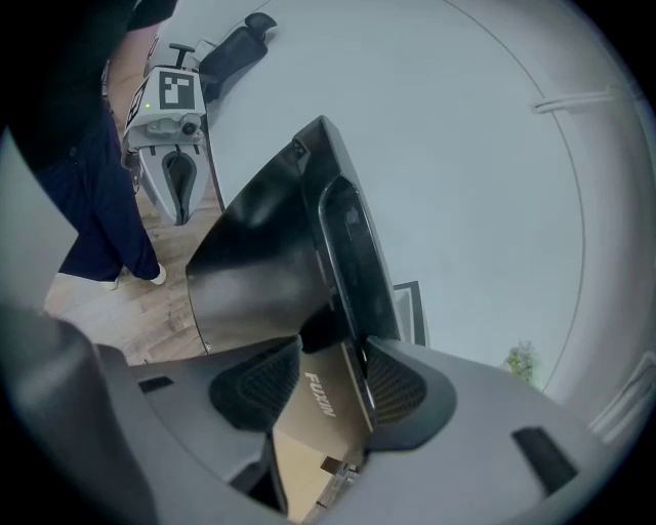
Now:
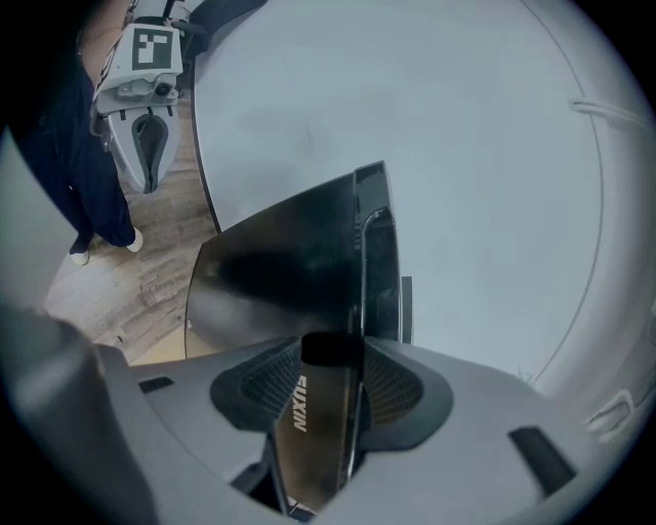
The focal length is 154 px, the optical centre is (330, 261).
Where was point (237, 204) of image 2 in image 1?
hidden
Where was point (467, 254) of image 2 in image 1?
[464, 260]
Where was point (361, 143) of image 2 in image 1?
[366, 182]
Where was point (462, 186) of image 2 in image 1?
[450, 205]
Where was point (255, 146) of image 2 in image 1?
hidden
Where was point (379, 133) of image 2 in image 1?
[379, 173]
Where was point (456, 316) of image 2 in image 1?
[466, 316]
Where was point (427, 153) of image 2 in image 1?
[419, 184]
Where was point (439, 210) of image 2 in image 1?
[434, 228]
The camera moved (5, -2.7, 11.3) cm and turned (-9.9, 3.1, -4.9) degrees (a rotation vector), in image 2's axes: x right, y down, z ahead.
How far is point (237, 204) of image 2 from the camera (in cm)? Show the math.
Match in image 1: hidden, so can't triangulate
Depth ~ 82.7 cm
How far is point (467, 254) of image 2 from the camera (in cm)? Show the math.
Match in image 1: (464, 260)
Lens distortion: too large to triangulate
Depth ~ 43.8 cm
